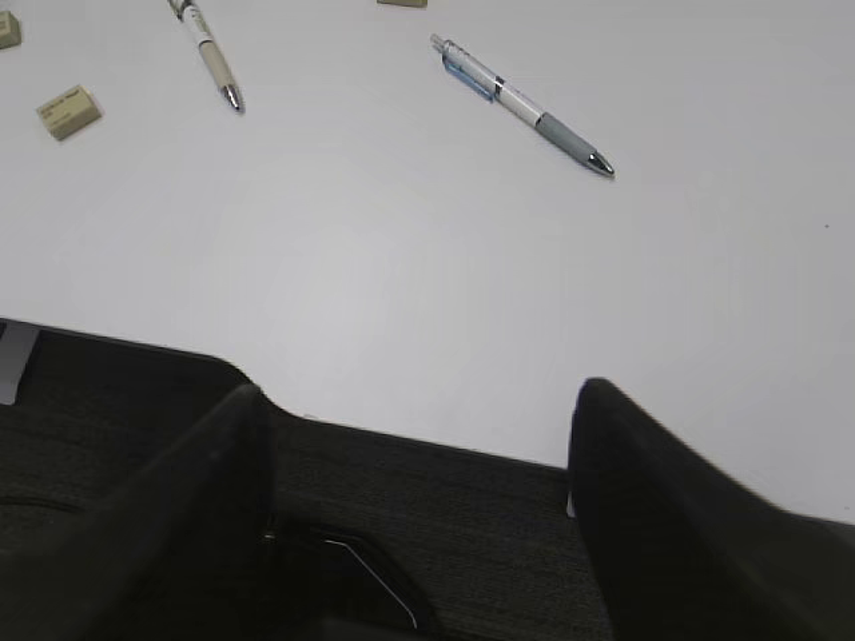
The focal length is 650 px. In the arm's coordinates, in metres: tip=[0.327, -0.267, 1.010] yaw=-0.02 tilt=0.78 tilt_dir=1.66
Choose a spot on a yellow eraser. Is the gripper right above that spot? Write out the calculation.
Yellow eraser: at (70, 112)
Where the gripper would land: (479, 520)
Offset right in the image ≈ -0.240 m
Offset up in the image ≈ 0.235 m
Image right, in the arm's axes = (cos(yaw), sin(yaw)) = (cos(-0.02), sin(-0.02)) = (1.000, -0.020)
Image up, in the arm's axes = (-sin(yaw), cos(yaw)) = (0.020, 1.000)
Move = offset right * image right + offset up * image up = -0.240 * (1.000, -0.020) + 0.235 * (0.020, 1.000) = (-0.235, 0.240) m
Goal = tip + move = (0.327, -0.267) + (-0.235, 0.240) = (0.092, -0.027) m
Length of the move = sqrt((-0.235)^2 + 0.240^2) = 0.336 m
Lined up (within 0.02 m)? 0.336 >= 0.02, so no
